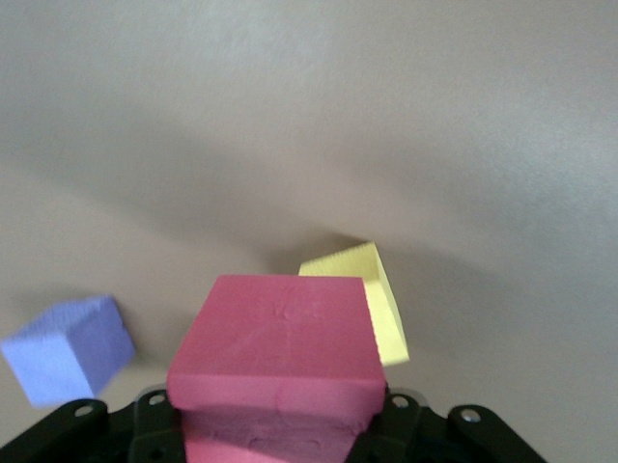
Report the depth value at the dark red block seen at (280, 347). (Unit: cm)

11.4 cm.

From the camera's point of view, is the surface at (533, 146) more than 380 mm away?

No.

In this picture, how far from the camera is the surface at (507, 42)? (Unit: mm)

227 mm.

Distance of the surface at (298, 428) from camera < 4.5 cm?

No.

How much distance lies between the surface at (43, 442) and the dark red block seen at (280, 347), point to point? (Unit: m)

0.063 m.

